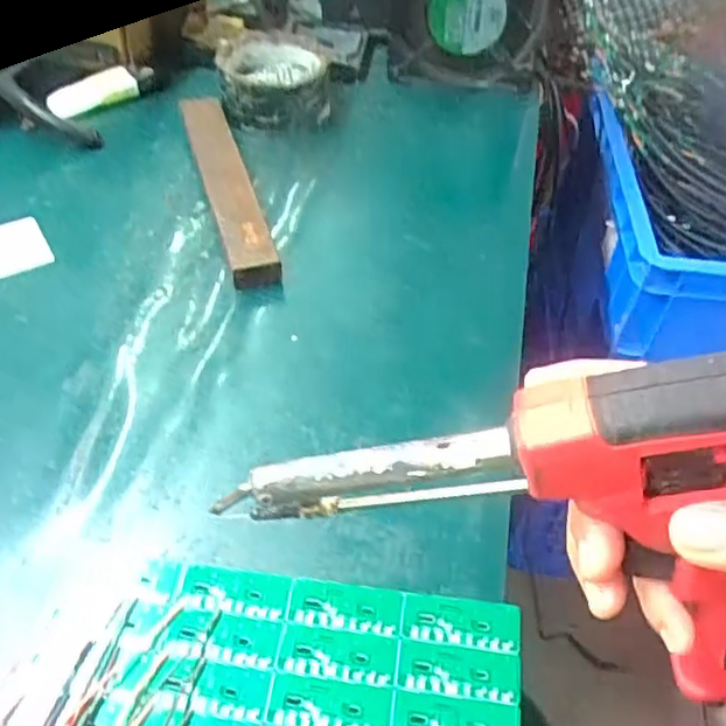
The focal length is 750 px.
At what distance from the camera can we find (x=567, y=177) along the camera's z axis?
810 millimetres

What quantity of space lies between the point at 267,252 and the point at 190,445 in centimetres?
13.4

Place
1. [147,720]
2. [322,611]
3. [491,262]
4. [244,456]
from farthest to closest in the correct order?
[491,262], [244,456], [322,611], [147,720]

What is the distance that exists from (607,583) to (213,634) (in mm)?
160

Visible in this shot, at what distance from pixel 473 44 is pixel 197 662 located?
1.590 ft

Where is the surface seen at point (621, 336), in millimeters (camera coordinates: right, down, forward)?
(252, -26, 735)

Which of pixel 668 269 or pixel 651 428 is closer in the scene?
pixel 651 428

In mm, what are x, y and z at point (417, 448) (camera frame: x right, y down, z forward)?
(17, 26, 230)

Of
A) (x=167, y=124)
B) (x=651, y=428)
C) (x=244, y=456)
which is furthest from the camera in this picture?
(x=167, y=124)

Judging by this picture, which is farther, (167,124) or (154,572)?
(167,124)

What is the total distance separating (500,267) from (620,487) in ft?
0.88

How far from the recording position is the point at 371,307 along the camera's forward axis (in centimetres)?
45.3

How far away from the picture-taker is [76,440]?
373 mm

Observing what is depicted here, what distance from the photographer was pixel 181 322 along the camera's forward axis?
0.43m

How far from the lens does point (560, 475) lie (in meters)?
0.21

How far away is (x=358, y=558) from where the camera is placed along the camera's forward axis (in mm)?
337

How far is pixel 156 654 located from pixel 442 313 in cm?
24.2

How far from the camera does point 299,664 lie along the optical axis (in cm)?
30.0

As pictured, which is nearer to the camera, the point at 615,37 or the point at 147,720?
the point at 147,720

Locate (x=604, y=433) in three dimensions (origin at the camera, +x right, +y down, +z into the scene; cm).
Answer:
(6.5, 1.9, 20.4)

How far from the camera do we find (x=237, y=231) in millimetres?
458

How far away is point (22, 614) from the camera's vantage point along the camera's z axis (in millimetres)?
314

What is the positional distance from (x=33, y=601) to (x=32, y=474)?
0.07m
